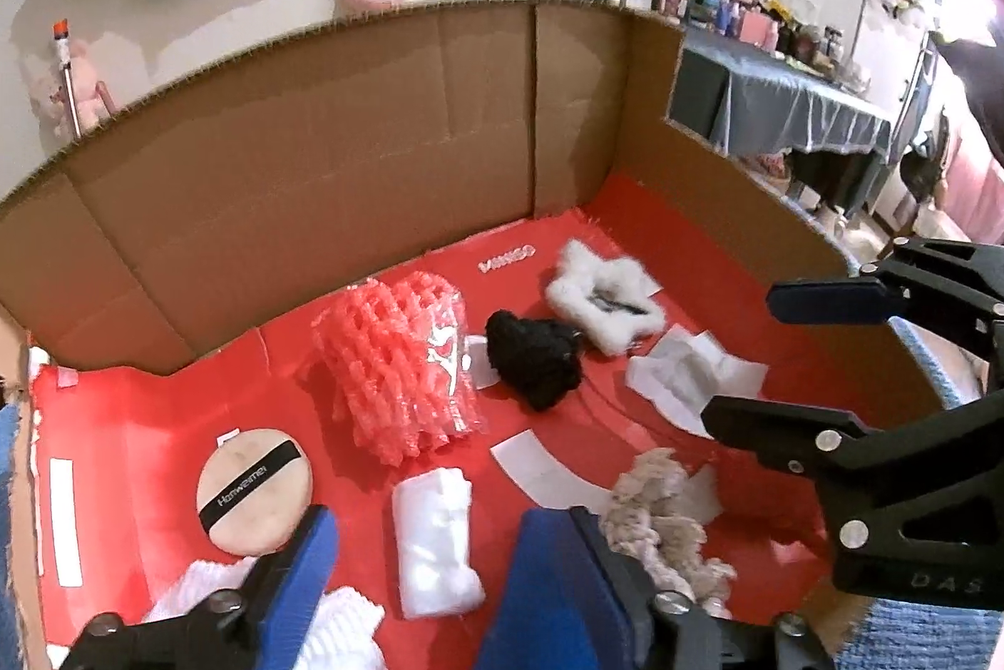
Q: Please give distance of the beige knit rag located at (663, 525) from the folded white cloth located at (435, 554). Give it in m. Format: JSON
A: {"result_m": 0.080}
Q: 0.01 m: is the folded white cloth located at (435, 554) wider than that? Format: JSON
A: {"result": true}
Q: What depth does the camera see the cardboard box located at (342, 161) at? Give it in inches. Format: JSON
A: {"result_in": 6.7}
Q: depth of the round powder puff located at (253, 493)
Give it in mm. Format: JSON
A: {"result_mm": 160}
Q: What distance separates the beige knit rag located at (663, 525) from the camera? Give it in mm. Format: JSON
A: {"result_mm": 136}
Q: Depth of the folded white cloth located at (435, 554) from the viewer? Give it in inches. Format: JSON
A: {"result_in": 5.3}
